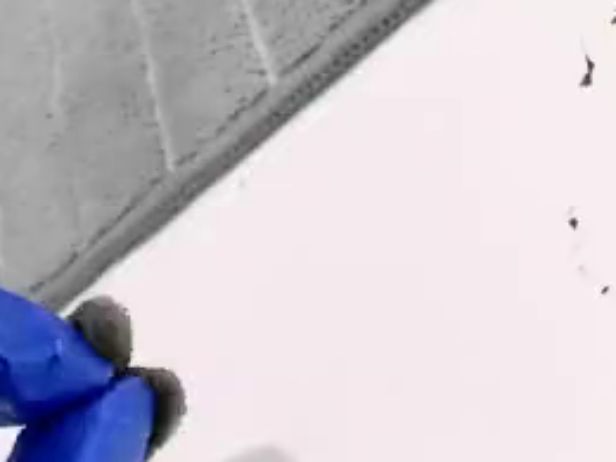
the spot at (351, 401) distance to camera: 14.5 cm.
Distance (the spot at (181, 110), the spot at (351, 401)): 6.7 cm.
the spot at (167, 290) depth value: 17.6 cm.
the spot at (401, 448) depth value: 13.7 cm.
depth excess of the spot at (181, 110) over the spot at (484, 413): 5.6 cm.
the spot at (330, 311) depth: 15.2 cm.
